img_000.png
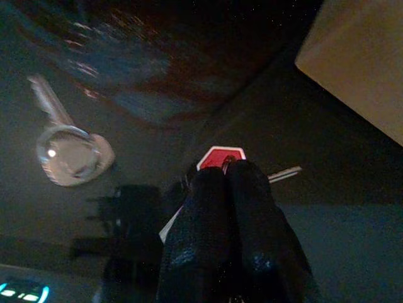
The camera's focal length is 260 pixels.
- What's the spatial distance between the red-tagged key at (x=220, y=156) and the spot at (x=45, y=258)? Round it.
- roughly 9cm
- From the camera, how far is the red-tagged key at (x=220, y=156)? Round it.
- Estimated at 13cm.
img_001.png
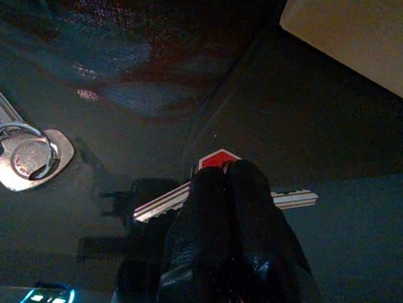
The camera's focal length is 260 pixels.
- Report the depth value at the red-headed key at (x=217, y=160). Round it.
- It's about 12cm away.
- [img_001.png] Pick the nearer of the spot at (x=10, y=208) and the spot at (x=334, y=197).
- That would be the spot at (x=10, y=208).
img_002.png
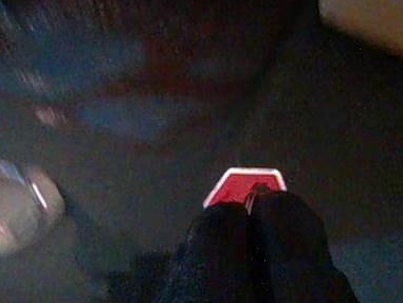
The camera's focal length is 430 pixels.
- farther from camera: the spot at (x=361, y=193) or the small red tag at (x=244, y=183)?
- My answer is the spot at (x=361, y=193).
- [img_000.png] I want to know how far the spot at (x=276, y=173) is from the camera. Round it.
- About 15cm from the camera.
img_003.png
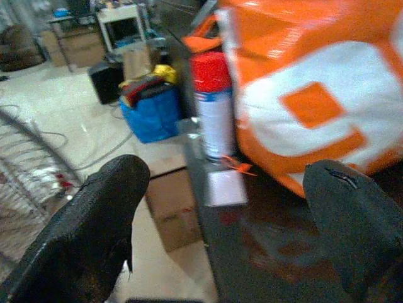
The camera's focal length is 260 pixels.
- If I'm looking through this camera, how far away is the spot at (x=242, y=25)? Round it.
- It's 26cm away.
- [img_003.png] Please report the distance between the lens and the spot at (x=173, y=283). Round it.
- Roughly 97cm.
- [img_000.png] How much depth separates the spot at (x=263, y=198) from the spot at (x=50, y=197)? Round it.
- Something like 5cm.
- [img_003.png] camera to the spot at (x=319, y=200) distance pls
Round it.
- The camera is 9cm from the spot at (x=319, y=200).
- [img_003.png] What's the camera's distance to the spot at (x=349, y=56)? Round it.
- The camera is 24cm from the spot at (x=349, y=56).
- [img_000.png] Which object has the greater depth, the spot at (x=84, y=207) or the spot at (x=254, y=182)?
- That would be the spot at (x=84, y=207).
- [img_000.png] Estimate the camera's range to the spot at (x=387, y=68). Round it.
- Around 13cm.
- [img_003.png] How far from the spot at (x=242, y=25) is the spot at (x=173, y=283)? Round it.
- Straight line: 96cm.
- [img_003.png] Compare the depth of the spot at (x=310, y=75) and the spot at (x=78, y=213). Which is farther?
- Farther: the spot at (x=310, y=75)
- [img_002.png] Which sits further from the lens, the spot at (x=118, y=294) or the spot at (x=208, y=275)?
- Looks like the spot at (x=118, y=294).
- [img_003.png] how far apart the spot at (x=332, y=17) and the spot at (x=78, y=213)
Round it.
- Straight line: 26cm.
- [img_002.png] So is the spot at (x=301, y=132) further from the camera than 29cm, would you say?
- Nope
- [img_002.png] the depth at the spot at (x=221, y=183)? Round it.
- It's roughly 12cm from the lens.
